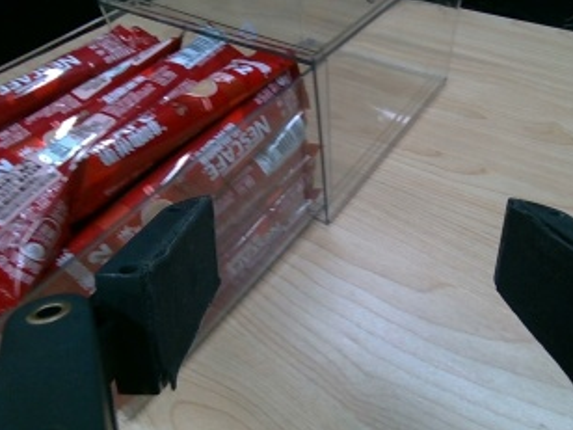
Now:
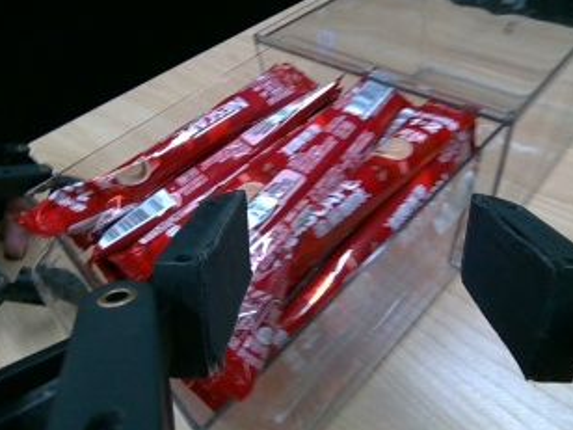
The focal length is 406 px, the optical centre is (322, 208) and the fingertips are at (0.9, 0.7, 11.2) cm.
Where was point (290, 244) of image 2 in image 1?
[70, 169]
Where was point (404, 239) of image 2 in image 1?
[213, 172]
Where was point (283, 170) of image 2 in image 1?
[95, 114]
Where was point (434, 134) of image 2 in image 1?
[243, 76]
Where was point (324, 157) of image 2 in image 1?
[139, 102]
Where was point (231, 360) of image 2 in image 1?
out of view
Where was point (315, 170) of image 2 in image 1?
[127, 113]
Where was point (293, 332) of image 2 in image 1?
[79, 253]
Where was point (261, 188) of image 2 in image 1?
[69, 131]
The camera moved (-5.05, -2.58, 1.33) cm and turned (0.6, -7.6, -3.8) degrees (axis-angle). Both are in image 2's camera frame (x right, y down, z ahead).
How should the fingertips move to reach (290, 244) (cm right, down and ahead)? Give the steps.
Same point in image 1: (70, 169)
Lens distortion: small
Corrected for the turn = (70, 169) rotated by (-0.6, 7.6, 3.8) degrees = (142, 162)
Disparity in x = 142 - 290 = -148 px
Pixels from centre = 142 - 322 = -180 px
Depth = (focal length * move right - pixels from centre * move ahead) / disparity = (406 * (-5.05) - (-180) * 1.33) / (-148) = (-2050.3 - (-239.4)) / (-148) = -1810.9 / (-148) = 12.2 cm
Right of the camera = (x - centre x) * depth / focal length = (290 - 322) * 12.2 / 406 = -1.0 cm
Down from the camera = (y - centre y) * depth / focal length = (244 - 208) * 12.2 / 406 = 1.1 cm
Offset = (right, down, depth) - fingertips = (-1.0, 1.1, 12.2) - (0.9, 0.7, 11.2) = (-1.9, 0.4, 1.0) cm
Between the fingers? maybe
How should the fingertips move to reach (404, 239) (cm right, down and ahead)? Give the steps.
Same point in image 1: (213, 172)
Lens distortion: small
Corrected for the turn = (213, 172) rotated by (-0.6, 7.6, 3.8) degrees = (271, 172)
Disparity in x = 271 - 404 = -133 px
Pixels from centre = 271 - 322 = -51 px
Depth = (focal length * move right - pixels from centre * move ahead) / disparity = (406 * (-5.05) - (-51) * 1.33) / (-133) = (-2050.3 - (-67.83)) / (-133) = -1982.47 / (-133) = 14.9 cm
Right of the camera = (x - centre x) * depth / focal length = (404 - 322) * 14.9 / 406 = 3.0 cm
Down from the camera = (y - centre y) * depth / focal length = (239 - 208) * 14.9 / 406 = 1.1 cm
Offset = (right, down, depth) - fingertips = (3.0, 1.1, 14.9) - (0.9, 0.7, 11.2) = (2.1, 0.4, 3.7) cm
Between the fingers? no
